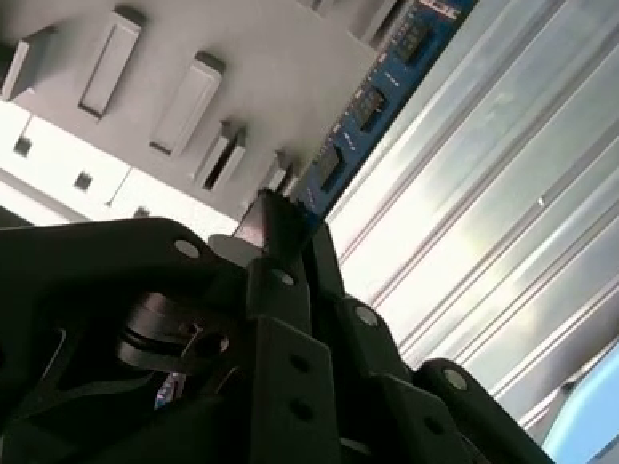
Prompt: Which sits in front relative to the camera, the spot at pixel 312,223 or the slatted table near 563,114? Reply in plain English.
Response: From the camera's viewpoint, the closer of the spot at pixel 312,223 and the slatted table near 563,114 is the spot at pixel 312,223.

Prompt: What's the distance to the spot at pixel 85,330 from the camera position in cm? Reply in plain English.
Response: The depth of the spot at pixel 85,330 is 10.1 cm.

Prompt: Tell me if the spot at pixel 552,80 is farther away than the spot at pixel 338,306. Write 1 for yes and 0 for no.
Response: 1

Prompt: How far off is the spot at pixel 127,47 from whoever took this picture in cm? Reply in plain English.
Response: The distance between the lens and the spot at pixel 127,47 is 33.0 cm.

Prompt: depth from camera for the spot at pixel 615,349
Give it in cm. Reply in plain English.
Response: The camera is separated from the spot at pixel 615,349 by 41.1 cm.

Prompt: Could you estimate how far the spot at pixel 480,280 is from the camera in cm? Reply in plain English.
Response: From the viewpoint of this photo, the spot at pixel 480,280 is 42.2 cm away.

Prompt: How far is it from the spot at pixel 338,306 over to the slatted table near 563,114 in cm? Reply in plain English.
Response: Measured in 3D, the distance from the spot at pixel 338,306 to the slatted table near 563,114 is 29.3 cm.

